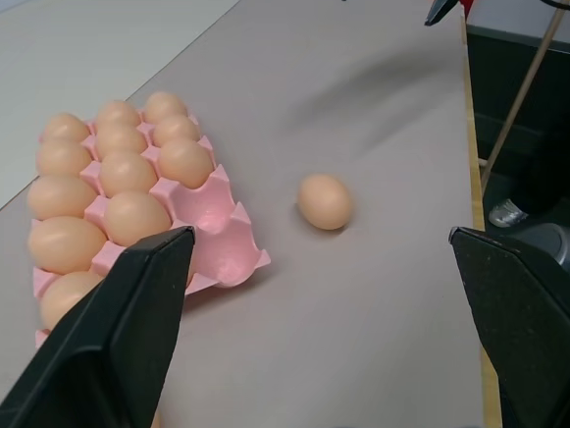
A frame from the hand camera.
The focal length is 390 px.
Out of the surface at x=456, y=51 and the surface at x=104, y=333, closest to the camera is the surface at x=104, y=333.
Going straight from the surface at x=508, y=302 to the surface at x=93, y=177 covers 28.9 cm.
distance from the surface at x=272, y=247 to the surface at x=535, y=298 is roughly 21.9 cm
Depth-wise, of the surface at x=535, y=298 and the surface at x=93, y=177, the nearer is the surface at x=535, y=298.
Between the surface at x=104, y=333 and the surface at x=325, y=161, the distance is 30.7 cm.
Seen from the camera, the surface at x=272, y=247 lies at a depth of 28.2 cm.
From the look of it, the surface at x=508, y=302 is 7.8 cm from the camera.
